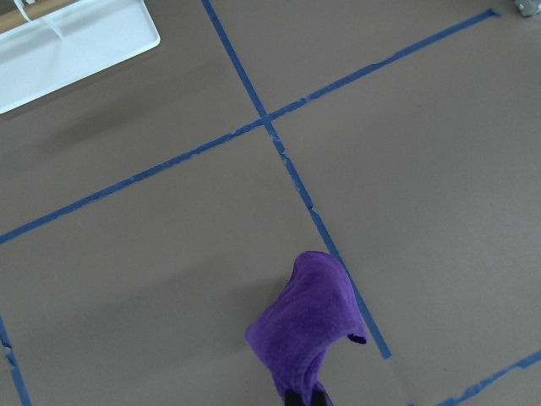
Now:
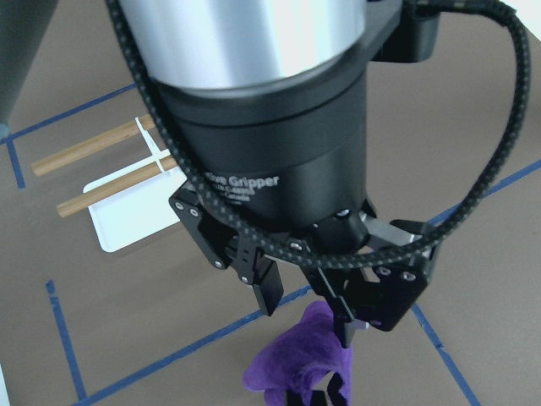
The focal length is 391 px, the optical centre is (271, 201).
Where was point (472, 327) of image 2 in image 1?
[344, 191]
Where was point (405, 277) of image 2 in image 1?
moved
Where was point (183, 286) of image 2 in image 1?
[70, 148]
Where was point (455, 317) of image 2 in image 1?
[329, 182]
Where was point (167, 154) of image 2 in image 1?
[36, 3]
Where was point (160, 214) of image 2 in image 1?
[48, 78]
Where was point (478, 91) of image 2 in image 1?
out of view
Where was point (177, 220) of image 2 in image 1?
[65, 84]
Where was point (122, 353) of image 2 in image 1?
[10, 208]
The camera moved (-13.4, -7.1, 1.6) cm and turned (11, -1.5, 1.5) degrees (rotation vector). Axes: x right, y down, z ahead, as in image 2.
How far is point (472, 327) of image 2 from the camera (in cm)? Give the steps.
Match in image 1: (344, 191)
Lens distortion: small
With the camera's turn undone = (344, 191) rotated by (-11, 1.5, -1.5) degrees = (356, 265)
Disparity in x = 356 - 472 = -116 px
Pixels from centre = 356 - 271 = 85 px
Depth = (focal length * move right - pixels from centre * move ahead) / disparity = (391 * (-13.4) - 85 * 1.6) / (-116) = (-5239.4 - 136) / (-116) = -5375.4 / (-116) = 46.3 cm
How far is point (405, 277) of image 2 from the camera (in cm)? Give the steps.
Match in image 1: it moved, so can't triangulate
Estimated depth: about 17.2 cm
